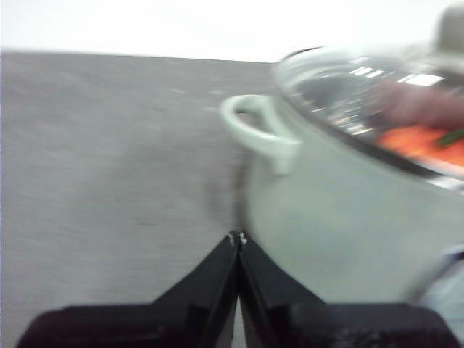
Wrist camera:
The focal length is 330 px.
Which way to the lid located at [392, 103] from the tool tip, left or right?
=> right
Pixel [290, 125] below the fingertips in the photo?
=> no
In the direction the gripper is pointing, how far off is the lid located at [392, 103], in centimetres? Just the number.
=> 21.7
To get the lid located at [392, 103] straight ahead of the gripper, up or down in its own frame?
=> up
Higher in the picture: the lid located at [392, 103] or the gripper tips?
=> the lid located at [392, 103]
